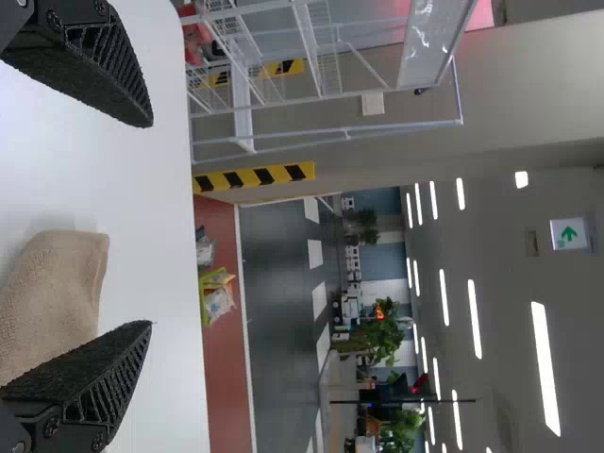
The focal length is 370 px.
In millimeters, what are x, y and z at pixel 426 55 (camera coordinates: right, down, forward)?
(474, -638, 1399)

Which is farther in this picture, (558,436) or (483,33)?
(558,436)

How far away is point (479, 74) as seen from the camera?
1980 mm

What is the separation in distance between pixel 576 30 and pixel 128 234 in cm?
242.9

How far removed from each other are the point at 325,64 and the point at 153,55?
71.55 inches

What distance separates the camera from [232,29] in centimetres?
198.4

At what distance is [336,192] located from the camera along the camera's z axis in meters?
2.820

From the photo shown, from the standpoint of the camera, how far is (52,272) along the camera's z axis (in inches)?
11.20

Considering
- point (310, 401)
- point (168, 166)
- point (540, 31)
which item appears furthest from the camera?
point (310, 401)

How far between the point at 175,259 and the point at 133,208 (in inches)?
4.05

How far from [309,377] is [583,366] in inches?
142.57

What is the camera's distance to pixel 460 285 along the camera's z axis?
6.873 meters

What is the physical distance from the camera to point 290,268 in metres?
5.027

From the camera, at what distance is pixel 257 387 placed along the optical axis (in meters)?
3.226

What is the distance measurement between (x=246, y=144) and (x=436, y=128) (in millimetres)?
1029

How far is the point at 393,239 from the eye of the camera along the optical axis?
10709 mm

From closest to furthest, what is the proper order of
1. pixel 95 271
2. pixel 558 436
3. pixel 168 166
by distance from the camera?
pixel 95 271
pixel 168 166
pixel 558 436

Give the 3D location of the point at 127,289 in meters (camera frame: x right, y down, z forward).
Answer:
(-0.185, 0.071, 0.392)

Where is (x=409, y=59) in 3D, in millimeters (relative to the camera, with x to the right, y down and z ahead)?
(416, -630, 1423)

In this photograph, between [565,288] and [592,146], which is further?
[565,288]

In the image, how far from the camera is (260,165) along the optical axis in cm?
218.9

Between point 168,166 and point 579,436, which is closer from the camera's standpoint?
point 168,166

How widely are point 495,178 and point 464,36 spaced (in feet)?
9.872
